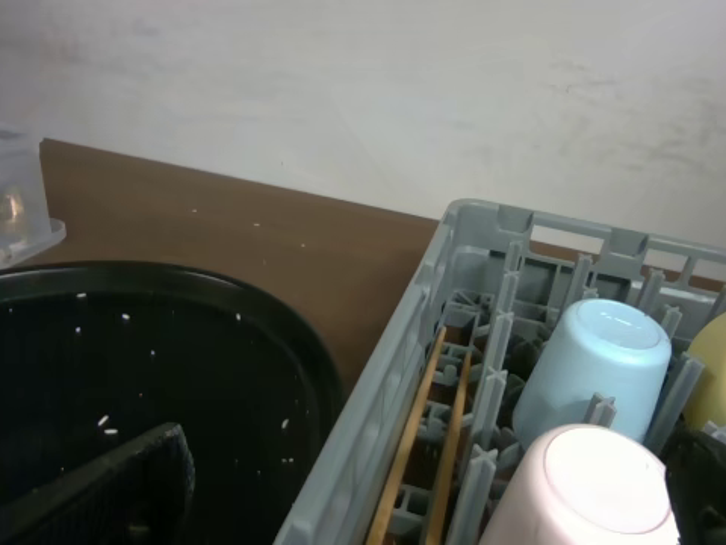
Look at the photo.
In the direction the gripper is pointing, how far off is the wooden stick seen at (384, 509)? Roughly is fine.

10 cm.

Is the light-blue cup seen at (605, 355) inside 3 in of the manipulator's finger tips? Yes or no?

No.

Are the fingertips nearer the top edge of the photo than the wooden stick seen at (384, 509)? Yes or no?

Yes.

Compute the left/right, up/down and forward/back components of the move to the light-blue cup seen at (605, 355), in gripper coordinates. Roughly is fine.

9 cm to the right / 7 cm down / 13 cm forward.

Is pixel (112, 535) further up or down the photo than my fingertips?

Down.

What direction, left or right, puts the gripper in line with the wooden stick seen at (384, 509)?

Left.

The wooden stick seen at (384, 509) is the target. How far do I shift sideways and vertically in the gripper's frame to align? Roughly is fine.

2 cm to the left / 14 cm down.

